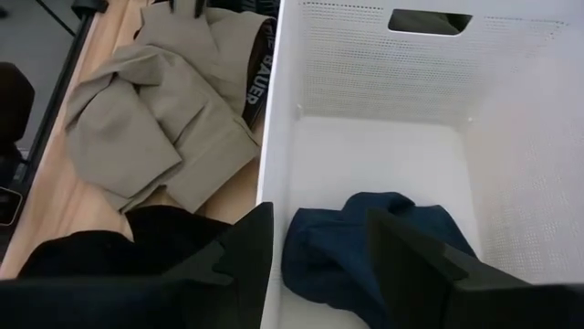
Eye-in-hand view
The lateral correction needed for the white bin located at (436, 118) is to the right.
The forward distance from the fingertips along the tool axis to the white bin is 33.0 cm.
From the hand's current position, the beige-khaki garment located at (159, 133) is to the left.
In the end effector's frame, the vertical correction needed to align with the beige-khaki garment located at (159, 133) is 3.6 cm down.
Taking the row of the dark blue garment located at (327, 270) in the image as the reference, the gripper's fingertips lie above it.
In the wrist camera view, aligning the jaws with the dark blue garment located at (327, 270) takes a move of 2.6 cm right and 15.6 cm down.
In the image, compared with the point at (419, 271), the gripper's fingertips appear higher.
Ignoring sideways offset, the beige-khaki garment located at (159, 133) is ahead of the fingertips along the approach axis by 26.8 cm.
